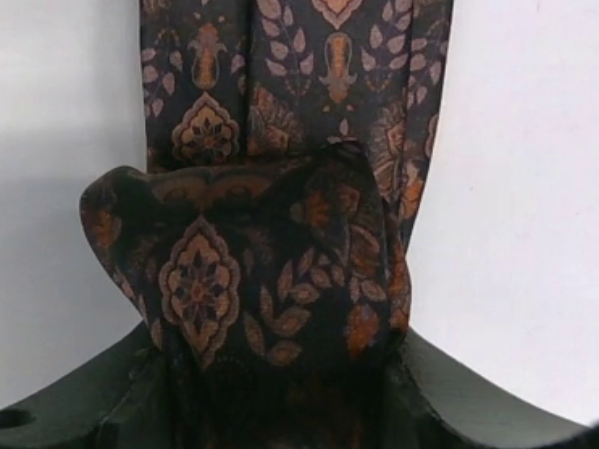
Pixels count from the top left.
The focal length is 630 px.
Where along the depth axis is the spot at (199,255), counting from the camera, in centimetres?
Answer: 11.0
please estimate depth for the spot at (2,138)
Use centimetres.
Answer: 14.5
Work out how far the spot at (291,433) is from the camera's viewpoint. Use centimetres.
Answer: 10.8
Which object, the spot at (446,160) or the spot at (297,436), has more distance to the camera?
Answer: spot at (446,160)
Can you tell how far the spot at (333,25) is from the camera, in centimetres?
Answer: 13.1
Would you say the spot at (146,270) lies more than 20 centimetres from where the camera is? Write 1 for yes and 0 for no.
Answer: 0
